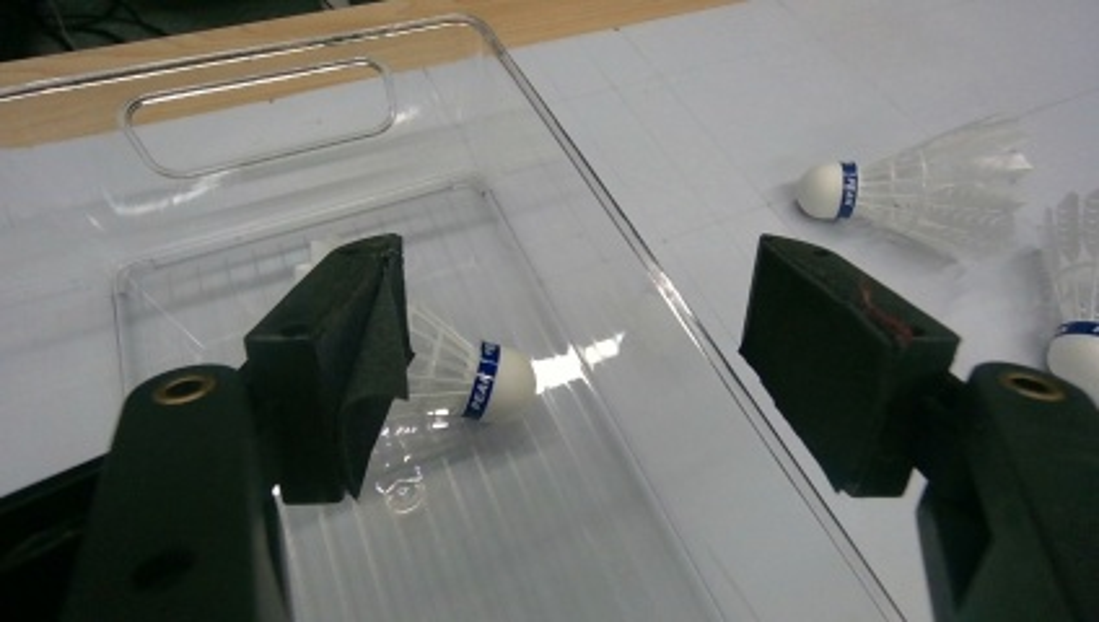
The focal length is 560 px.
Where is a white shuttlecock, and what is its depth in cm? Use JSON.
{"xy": [931, 193], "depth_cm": 23.2}
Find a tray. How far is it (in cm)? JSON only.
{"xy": [623, 506], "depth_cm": 18.9}
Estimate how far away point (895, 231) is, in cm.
25.9
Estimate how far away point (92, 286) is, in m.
0.213
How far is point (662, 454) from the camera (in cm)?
20.0
